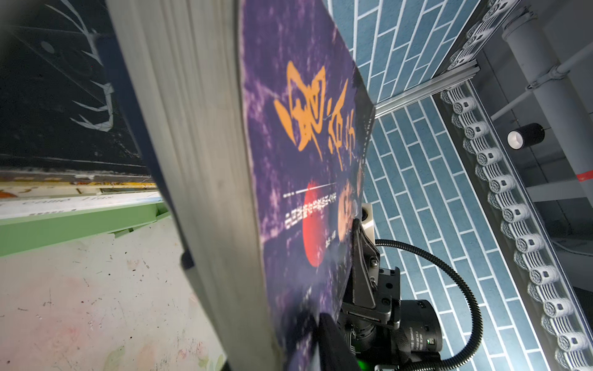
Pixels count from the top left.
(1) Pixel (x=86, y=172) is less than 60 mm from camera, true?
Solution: No.
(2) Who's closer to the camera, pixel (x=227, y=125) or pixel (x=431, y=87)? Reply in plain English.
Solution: Pixel (x=227, y=125) is closer.
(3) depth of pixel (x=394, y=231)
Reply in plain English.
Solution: The depth is 655 mm.
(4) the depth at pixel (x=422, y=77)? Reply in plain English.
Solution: Close to 609 mm.
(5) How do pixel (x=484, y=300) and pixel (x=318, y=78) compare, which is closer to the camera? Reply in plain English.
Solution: Pixel (x=318, y=78) is the nearer one.
